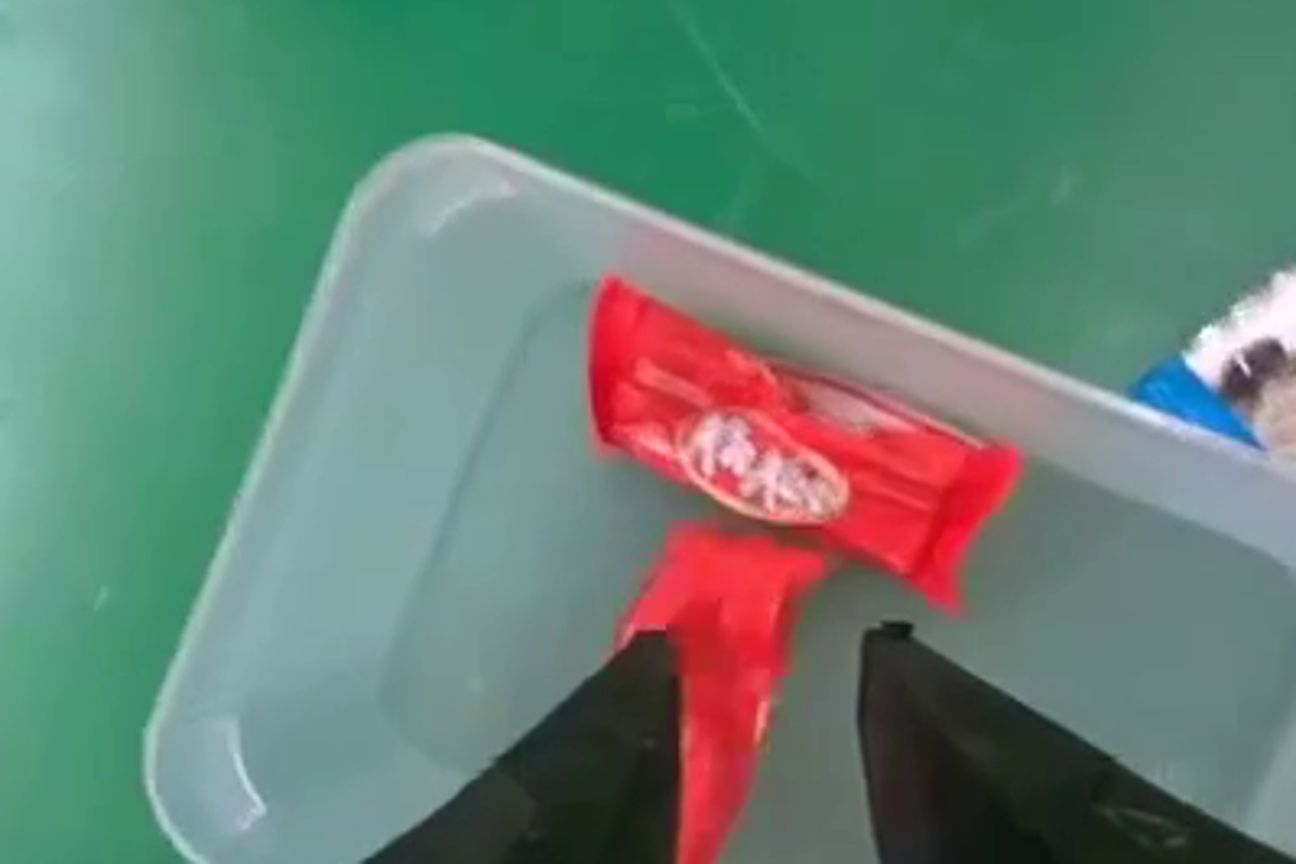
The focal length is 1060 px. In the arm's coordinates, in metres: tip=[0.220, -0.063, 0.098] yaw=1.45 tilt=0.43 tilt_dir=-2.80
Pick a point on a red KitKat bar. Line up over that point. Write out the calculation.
Red KitKat bar: pixel (784, 456)
Spot straight below the gripper: (834, 600)
Error right in the picture ≈ -0.007 m
Error up in the picture ≈ 0.028 m
Picture right, in the arm's axes = (cos(yaw), sin(yaw)) = (cos(1.45), sin(1.45)) = (0.121, 0.993)
Picture up, in the arm's axes = (-sin(yaw), cos(yaw)) = (-0.993, 0.121)
Move = error right · picture right + error up · picture up = -0.007 · (0.121, 0.993) + 0.028 · (-0.993, 0.121) = (-0.029, -0.004) m
Goal = tip + move = (0.220, -0.063) + (-0.029, -0.004) = (0.191, -0.067) m
Length of the move = √((-0.029)² + (-0.004)²) = 0.029 m
Lined up to begin with (within 0.02 m)? 0.029 ≥ 0.02, so no
